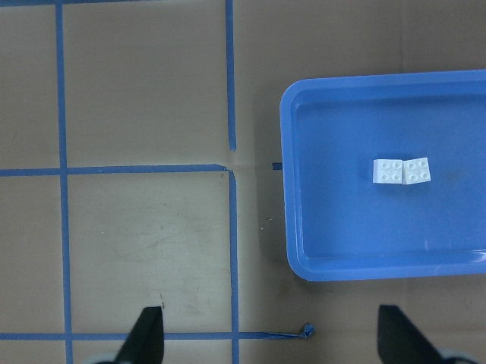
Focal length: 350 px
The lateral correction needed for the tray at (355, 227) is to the right.
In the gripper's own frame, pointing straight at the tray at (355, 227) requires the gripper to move down.
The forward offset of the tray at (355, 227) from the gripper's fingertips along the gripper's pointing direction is 12.9 in.
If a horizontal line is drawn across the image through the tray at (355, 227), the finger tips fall below it.
